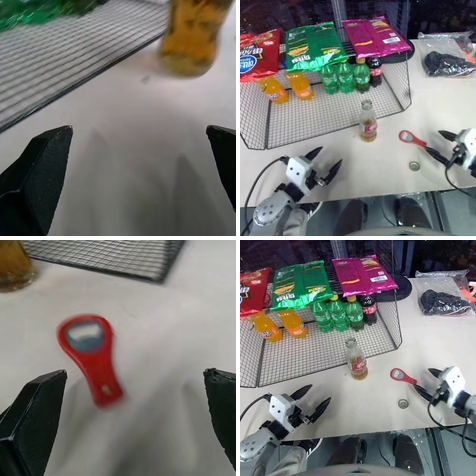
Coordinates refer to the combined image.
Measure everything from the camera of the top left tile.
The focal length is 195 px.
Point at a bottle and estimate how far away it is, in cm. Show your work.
Position in the image: (194, 35)
Endpoints: (166, 28), (217, 40)
Size in the image = sqrt((217 - 166)^2 + (40 - 28)^2) = 52 px
True size: about 4.5 cm
Depth = focal length * true size / size in the image = 195 * 4.5 / 52 = 16.9 cm
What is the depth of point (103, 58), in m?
0.21
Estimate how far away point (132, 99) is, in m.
0.16
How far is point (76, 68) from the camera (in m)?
0.19
